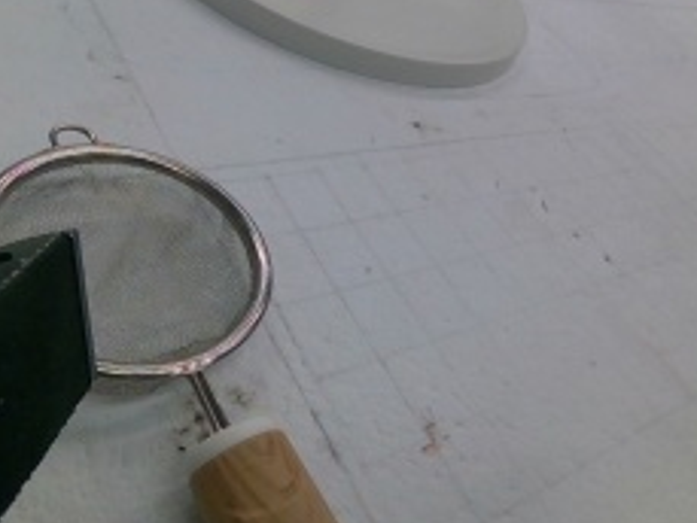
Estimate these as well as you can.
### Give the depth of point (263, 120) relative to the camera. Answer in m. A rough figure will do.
Measured from the camera, point (263, 120) is 0.23 m away.

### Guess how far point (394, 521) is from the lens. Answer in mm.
Along the camera's viewing axis, point (394, 521) is 147 mm out.

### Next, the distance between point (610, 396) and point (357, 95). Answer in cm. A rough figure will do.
In the real scene, point (610, 396) and point (357, 95) are separated by 15 cm, point to point.

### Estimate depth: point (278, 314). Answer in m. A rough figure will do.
The distance from the camera to point (278, 314) is 0.17 m.

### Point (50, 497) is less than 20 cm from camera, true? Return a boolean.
True

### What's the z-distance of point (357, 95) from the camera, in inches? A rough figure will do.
In camera coordinates, point (357, 95) has a depth of 10 in.

